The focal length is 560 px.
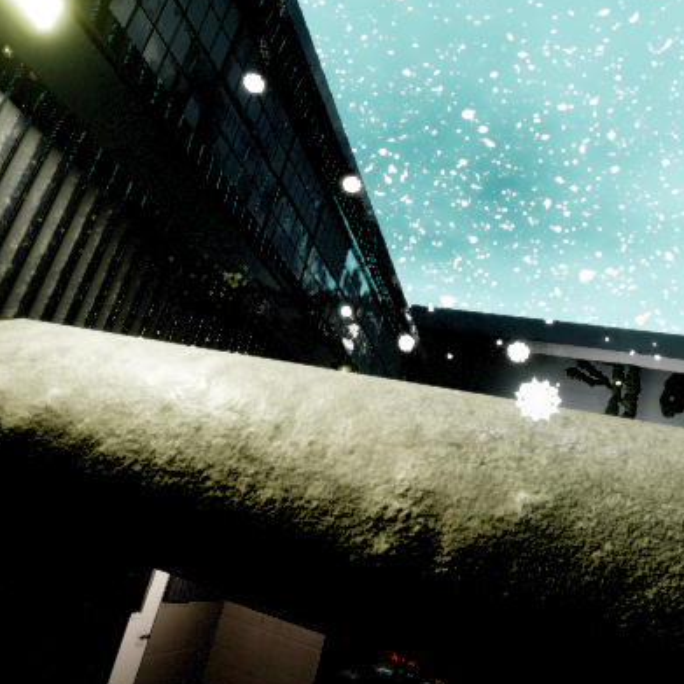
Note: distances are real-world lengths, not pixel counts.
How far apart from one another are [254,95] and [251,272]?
171 centimetres

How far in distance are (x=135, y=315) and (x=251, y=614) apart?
25.9ft

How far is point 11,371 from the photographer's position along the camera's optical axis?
259 centimetres

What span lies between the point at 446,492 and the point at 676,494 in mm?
676

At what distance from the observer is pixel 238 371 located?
95.0 inches

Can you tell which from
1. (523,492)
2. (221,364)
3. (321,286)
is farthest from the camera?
(321,286)

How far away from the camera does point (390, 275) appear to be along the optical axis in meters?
9.93

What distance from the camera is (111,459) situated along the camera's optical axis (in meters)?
2.26

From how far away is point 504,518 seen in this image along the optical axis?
5.84 ft

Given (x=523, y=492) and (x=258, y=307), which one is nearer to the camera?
(x=523, y=492)

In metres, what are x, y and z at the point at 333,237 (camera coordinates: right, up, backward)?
(-0.14, 1.47, -7.86)

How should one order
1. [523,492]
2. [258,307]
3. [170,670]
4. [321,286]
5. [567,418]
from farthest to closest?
[170,670], [321,286], [258,307], [567,418], [523,492]

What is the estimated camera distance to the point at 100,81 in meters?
3.46

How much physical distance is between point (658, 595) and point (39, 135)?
3.54 metres

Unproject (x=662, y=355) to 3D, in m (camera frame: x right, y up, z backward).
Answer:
(8.87, -0.39, -15.91)

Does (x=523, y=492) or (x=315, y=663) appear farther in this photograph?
(x=315, y=663)

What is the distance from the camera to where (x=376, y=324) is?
34.5ft

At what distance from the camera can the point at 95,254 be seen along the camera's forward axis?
3.61m

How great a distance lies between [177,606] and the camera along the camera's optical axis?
8.78 meters

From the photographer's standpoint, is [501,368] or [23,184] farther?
[501,368]

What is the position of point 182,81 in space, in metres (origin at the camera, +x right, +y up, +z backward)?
(-1.27, 2.07, -4.41)

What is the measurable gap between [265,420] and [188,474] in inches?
14.3

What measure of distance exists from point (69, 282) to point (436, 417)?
8.38 feet
